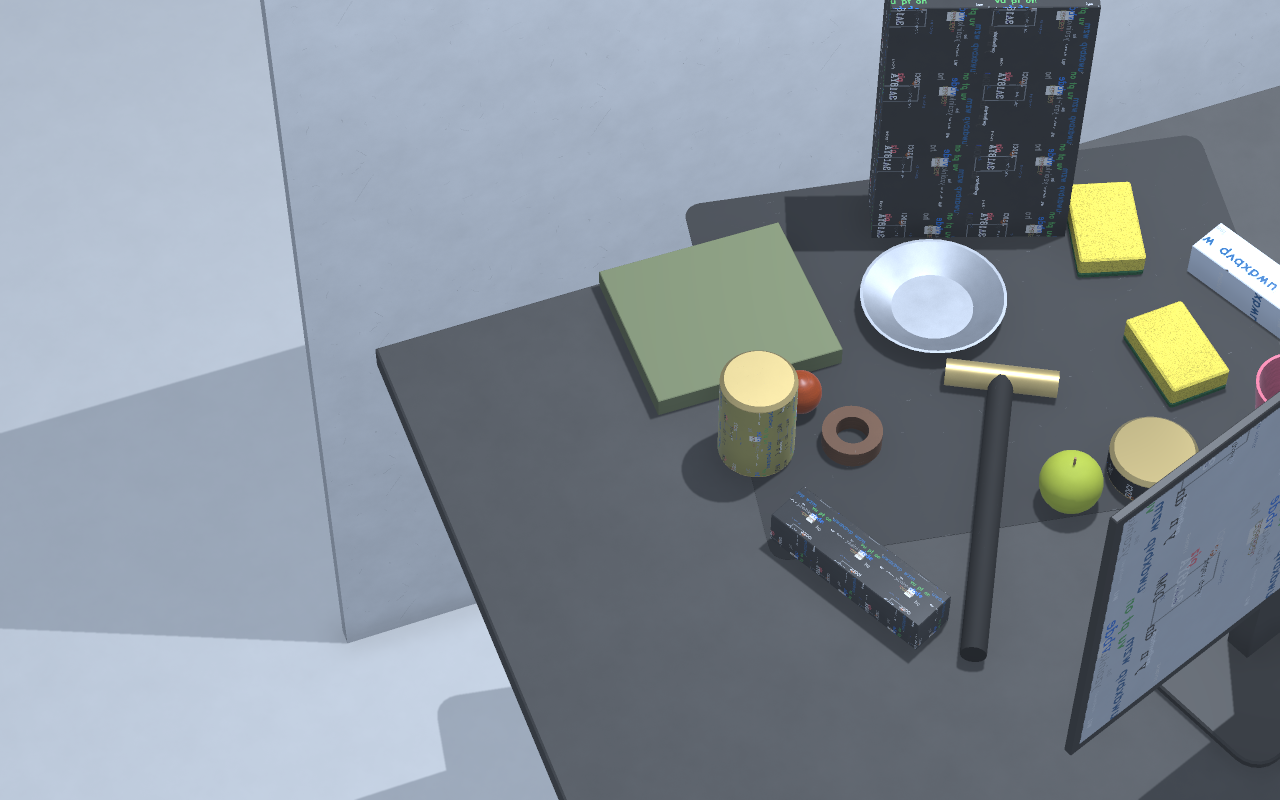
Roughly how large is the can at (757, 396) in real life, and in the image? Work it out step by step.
Real size ≈ 12.5 cm
Edges: (755, 476), (759, 350)
Apparent size = √((759 − 755)² + (476 − 350)²) = 126 px
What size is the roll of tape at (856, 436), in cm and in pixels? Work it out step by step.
Real size ≈ 5.8 cm
Edges: (821, 436), (882, 436)
Apparent size = 882 − 821 = 61 px
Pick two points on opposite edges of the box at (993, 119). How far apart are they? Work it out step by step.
Real size ≈ 20.1 cm
Edges: (875, 119), (1082, 119)
Apparent size = 1082 − 875 = 207 px
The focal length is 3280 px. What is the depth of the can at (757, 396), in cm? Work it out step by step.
Distance = focal length × real size / apparent size = 3280 × 12.5 / 126 = 325.4 cm
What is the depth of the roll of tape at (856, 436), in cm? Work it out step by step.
Distance = focal length × real size / apparent size = 3280 × 5.8 / 61 = 311.9 cm
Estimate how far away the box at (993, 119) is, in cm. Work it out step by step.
Distance = focal length × real size / apparent size = 3280 × 20.1 / 207 = 318.5 cm
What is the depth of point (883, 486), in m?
3.133
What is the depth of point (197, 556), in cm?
420.2
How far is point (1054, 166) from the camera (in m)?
3.237
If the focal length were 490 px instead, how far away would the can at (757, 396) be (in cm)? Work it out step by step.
Distance = focal length × real size / apparent size = 490 × 12.5 / 126 = 48.6 cm
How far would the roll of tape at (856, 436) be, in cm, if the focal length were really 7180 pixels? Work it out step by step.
Distance = focal length × real size / apparent size = 7180 × 5.8 / 61 = 682.7 cm
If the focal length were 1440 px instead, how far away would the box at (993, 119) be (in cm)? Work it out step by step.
Distance = focal length × real size / apparent size = 1440 × 20.1 / 207 = 139.8 cm
